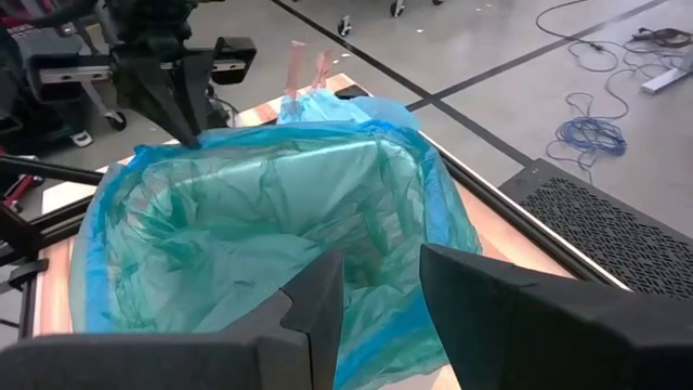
Would you say the teal-green plastic bag at [249, 217] or the surface at [501, 109] is farther from the camera? Format: JSON
Answer:
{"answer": "surface at [501, 109]"}
Okay, how far behind the surface at [496, 164] does the surface at [392, 42] sit? Give it in inches. Format: JSON
Answer:
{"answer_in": 41}
What depth does the camera see the surface at [179, 161] at? Give it in inches. Format: JSON
Answer:
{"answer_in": 12}
